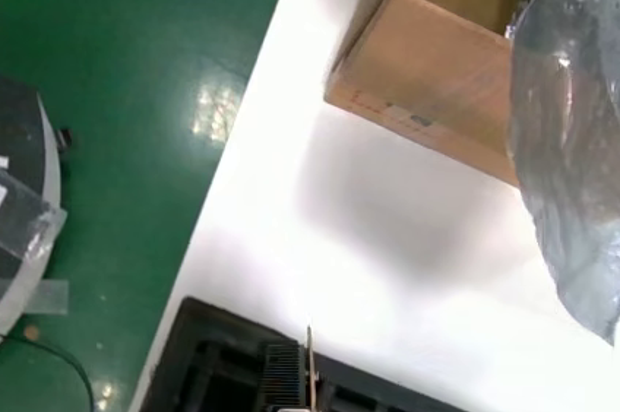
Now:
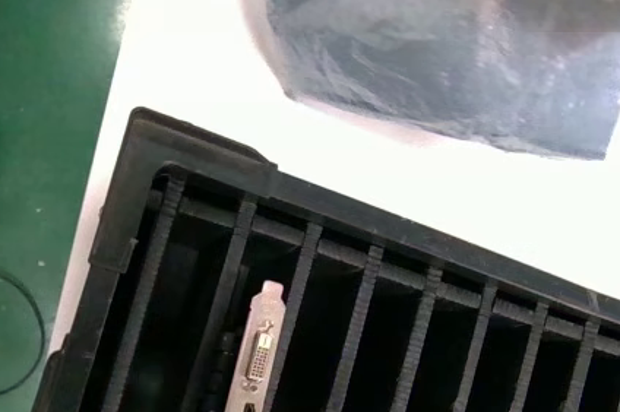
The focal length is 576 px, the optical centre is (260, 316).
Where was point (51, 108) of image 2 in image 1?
[126, 209]
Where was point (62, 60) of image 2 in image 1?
[141, 169]
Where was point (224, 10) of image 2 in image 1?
[281, 177]
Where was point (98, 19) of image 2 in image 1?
[177, 136]
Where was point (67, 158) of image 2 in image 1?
[135, 254]
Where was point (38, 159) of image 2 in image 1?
[109, 253]
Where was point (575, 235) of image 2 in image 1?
[585, 388]
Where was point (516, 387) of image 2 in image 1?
out of view
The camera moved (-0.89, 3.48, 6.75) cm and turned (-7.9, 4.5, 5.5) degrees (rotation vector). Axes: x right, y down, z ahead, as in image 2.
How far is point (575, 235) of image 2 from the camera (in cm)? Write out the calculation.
Same point in image 1: (585, 388)
Lens distortion: small
Without the rotation = (585, 388) rotated by (7.9, -4.5, -5.5) degrees = (528, 279)
Shift in x = 528 - 575 = -47 px
Pixels from centre = 528 - 260 = 268 px
Depth = (focal length × move right - pixels from centre × move ahead) / shift = (576 × (-0.89) - 268 × 6.75) / (-47) = (-512.64 - 1809) / (-47) = -2321.64 / (-47) = 49.4 cm
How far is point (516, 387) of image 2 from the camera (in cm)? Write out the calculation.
Same point in image 1: out of view, so can't triangulate
Estimated depth ≈ 34.7 cm
